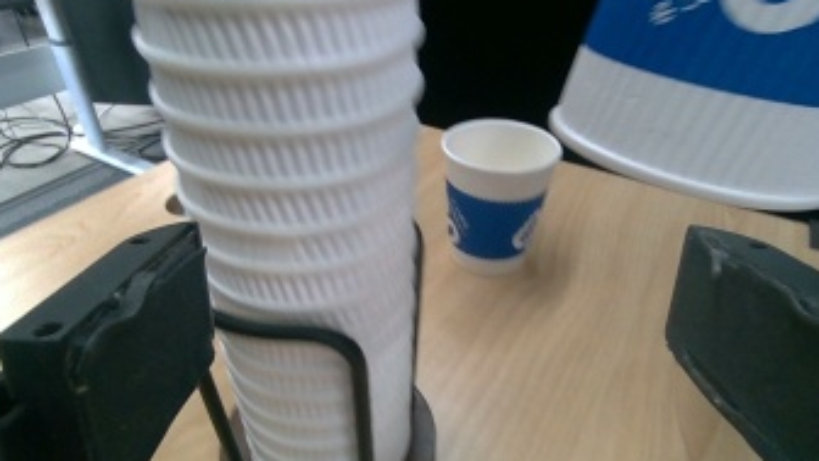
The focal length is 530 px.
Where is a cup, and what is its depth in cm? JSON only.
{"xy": [503, 152], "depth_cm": 38.4}
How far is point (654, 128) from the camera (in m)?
0.122
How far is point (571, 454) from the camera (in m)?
0.273
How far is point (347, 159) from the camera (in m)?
0.140
